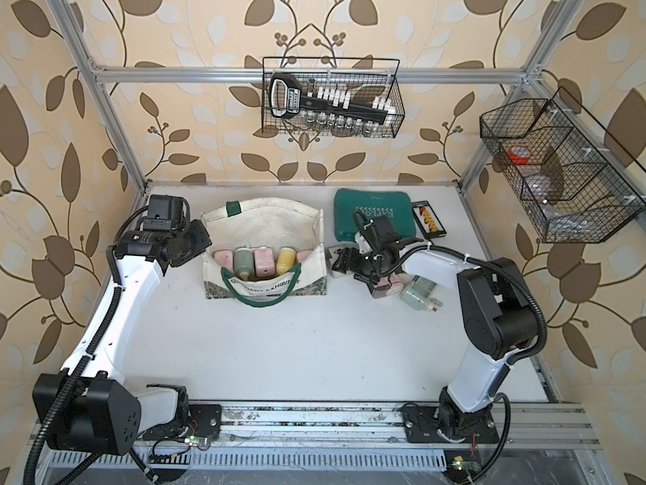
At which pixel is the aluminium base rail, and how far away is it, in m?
(259, 423), 0.763 m
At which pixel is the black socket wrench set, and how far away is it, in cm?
(316, 107), 86.5 cm
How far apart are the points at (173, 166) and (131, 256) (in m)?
0.744
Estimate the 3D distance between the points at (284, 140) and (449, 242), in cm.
61.7
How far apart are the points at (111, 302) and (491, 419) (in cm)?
81.9
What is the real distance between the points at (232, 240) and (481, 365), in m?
0.630
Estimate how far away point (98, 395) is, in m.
0.383
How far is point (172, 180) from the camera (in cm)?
124.5
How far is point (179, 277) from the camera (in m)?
1.004
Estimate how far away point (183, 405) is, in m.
0.668
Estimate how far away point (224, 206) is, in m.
0.864
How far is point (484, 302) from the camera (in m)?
0.499
